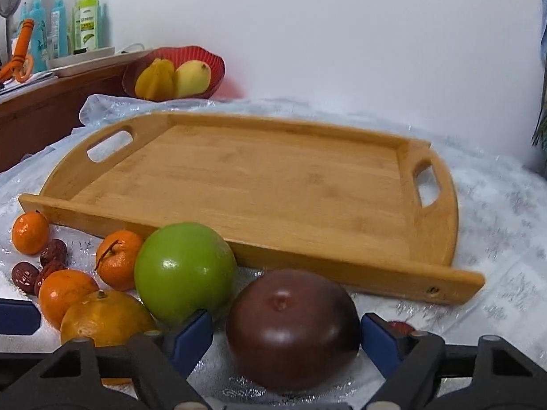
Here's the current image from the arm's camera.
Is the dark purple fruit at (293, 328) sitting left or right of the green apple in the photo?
Right.
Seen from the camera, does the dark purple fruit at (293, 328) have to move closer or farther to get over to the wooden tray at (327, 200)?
Farther.
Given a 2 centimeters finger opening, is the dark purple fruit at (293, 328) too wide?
Yes.
